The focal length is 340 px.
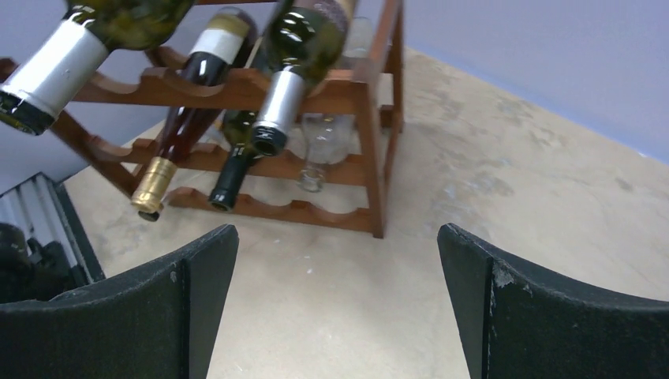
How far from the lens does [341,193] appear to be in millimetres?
532

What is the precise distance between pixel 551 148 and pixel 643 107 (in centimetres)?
12.1

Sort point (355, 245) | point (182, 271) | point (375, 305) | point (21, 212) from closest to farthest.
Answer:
point (182, 271) → point (375, 305) → point (355, 245) → point (21, 212)

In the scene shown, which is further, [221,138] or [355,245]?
[355,245]

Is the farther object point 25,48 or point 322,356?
point 25,48

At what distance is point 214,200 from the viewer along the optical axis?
0.37 m

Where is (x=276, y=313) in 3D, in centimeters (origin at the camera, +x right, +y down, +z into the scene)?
(-8.4, 15.3, 44.4)

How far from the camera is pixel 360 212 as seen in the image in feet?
1.54

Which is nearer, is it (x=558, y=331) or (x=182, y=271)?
(x=558, y=331)

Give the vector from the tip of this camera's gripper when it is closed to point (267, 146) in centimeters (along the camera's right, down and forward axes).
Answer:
(-5.6, -5.3, 12.0)

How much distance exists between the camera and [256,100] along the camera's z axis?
0.32 m

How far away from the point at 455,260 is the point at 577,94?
550 millimetres

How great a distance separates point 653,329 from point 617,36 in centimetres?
55.8

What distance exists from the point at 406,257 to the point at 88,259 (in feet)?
1.62

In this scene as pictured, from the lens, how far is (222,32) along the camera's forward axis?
1.551ft

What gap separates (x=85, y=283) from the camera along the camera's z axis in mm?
506

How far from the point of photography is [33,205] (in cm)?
61.5

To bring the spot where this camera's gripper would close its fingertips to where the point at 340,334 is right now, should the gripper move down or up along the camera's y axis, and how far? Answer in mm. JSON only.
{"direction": "down", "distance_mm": 154}

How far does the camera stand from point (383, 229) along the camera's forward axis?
1.531 feet

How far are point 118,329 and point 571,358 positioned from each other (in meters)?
0.09

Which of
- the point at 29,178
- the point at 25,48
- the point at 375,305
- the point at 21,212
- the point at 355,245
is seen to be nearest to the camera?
the point at 375,305

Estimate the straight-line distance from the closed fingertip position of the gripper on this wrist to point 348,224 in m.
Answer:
0.34

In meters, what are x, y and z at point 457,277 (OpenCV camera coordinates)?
(0.043, 0.030, 0.126)

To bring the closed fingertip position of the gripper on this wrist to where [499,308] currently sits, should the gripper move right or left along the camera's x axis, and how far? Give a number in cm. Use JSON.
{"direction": "right", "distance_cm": 4.5}

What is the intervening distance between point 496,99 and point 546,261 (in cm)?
30.6

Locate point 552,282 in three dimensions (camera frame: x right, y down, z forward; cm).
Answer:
(5.2, 2.1, 8.3)

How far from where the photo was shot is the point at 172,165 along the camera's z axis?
413mm
